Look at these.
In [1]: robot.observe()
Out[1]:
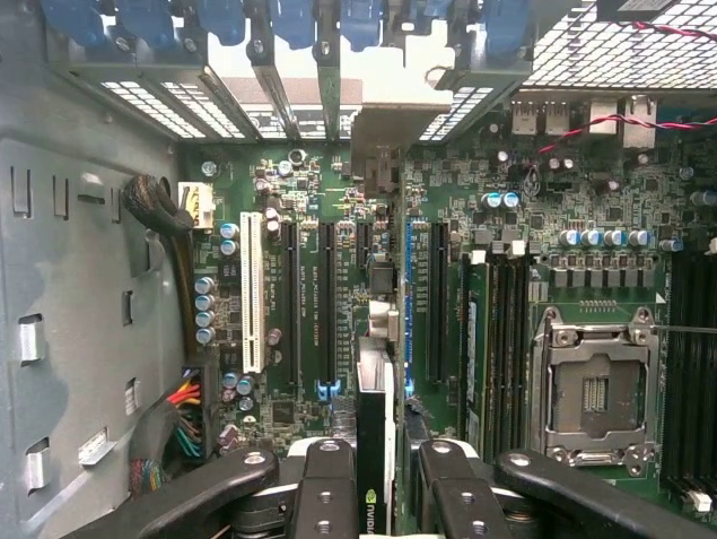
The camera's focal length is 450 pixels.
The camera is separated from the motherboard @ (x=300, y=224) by 25 centimeters.
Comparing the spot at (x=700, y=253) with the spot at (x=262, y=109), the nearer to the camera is the spot at (x=262, y=109).
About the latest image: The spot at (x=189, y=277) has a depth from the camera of 24 centimeters.
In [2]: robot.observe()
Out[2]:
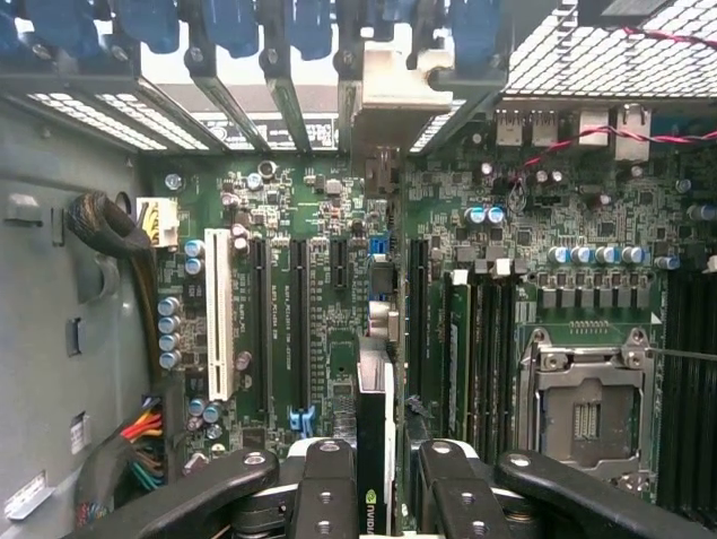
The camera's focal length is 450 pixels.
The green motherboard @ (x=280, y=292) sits 23 centimeters from the camera.
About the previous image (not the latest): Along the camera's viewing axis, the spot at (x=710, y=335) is 26 centimeters out.
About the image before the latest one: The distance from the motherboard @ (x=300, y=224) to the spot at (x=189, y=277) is 7 centimeters.
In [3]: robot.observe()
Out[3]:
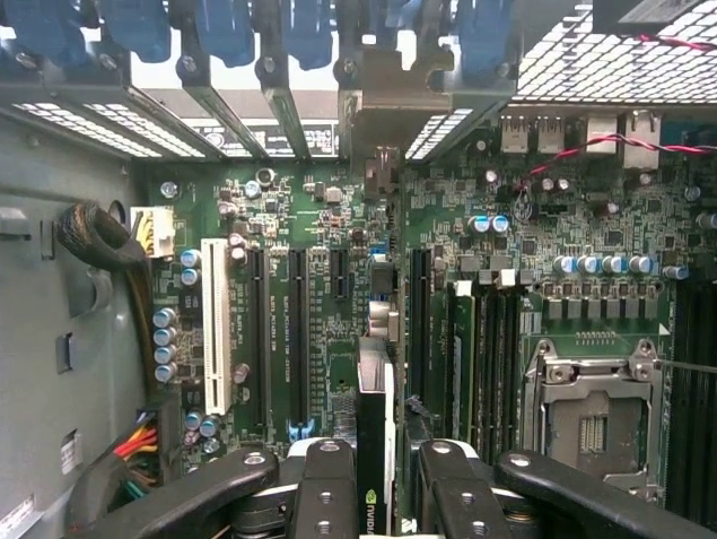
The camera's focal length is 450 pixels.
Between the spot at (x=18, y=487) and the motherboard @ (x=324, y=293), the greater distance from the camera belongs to the motherboard @ (x=324, y=293).
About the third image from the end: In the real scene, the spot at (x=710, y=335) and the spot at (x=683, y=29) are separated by 19 centimeters, point to point.
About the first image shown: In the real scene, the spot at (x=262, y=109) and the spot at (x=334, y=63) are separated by 6 centimeters, point to point.
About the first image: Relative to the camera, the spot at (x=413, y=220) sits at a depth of 25 centimeters.
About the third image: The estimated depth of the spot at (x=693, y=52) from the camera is 14 centimeters.
